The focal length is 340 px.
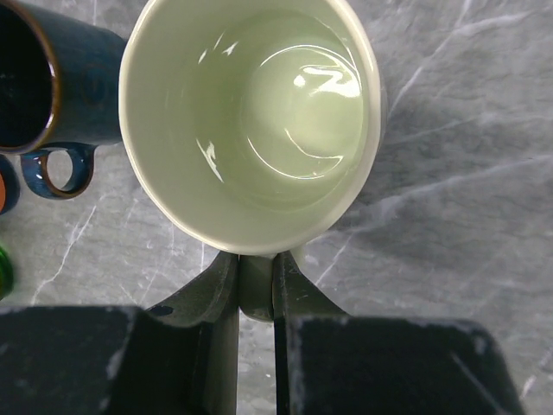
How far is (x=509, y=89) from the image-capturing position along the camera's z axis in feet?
0.54

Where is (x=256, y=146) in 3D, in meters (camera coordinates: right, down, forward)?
(-0.008, -0.028, 0.148)

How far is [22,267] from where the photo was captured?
0.28m

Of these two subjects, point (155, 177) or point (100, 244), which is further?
point (100, 244)

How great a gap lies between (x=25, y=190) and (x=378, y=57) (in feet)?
0.87

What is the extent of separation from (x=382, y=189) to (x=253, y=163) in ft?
0.27

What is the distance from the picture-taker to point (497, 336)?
196 millimetres

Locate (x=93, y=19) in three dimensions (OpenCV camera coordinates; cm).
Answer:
(-11.2, -11.7, 20.6)

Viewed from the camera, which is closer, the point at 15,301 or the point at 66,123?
the point at 66,123

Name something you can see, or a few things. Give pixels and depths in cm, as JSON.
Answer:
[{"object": "dark blue mug", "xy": [52, 78], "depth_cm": 13.0}]

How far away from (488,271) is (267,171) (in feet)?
0.46

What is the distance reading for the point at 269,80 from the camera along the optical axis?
0.14 metres

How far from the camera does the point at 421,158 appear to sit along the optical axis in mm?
181

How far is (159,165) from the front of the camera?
112 millimetres

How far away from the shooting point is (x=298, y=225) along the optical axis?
10.8 centimetres

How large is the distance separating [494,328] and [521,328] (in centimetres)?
1.4

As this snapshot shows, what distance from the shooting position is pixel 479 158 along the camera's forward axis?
0.17 m

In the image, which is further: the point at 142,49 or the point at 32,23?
the point at 32,23
